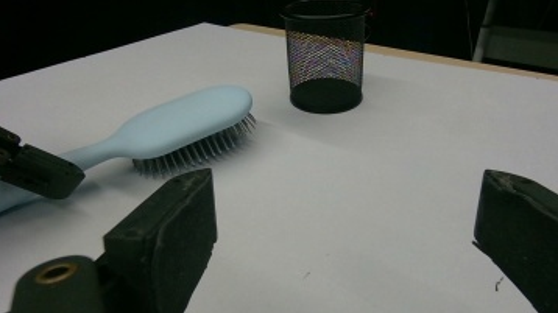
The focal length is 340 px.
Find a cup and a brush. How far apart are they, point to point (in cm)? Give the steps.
Cup: at (324, 21), depth: about 30.0 cm
Brush: at (194, 128), depth: about 27.1 cm
Gap across the image: about 14.5 cm
Depth gap = 30.0 - 27.1 = 2.9 cm
Total distance = sqrt(gap across the image^2 + depth gap^2) = sqrt(14.5^2 + 2.9^2) = 14.8 cm
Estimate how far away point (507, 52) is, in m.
1.52
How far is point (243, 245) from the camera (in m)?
0.22
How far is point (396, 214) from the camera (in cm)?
23.9
